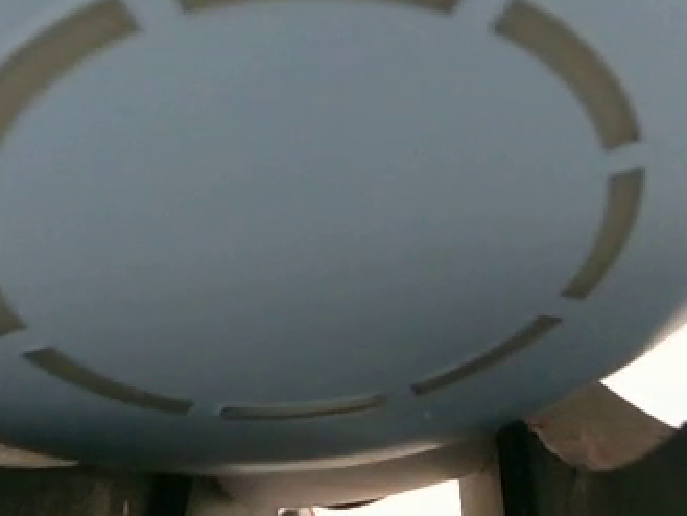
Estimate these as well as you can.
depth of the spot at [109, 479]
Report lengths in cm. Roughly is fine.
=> 3 cm
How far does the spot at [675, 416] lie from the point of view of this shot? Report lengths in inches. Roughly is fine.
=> 19 in
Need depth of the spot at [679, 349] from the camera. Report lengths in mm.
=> 515 mm
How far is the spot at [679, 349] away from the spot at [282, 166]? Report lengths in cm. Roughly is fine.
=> 53 cm
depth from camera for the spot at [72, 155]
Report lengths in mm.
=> 34 mm
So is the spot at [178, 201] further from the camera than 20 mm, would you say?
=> yes
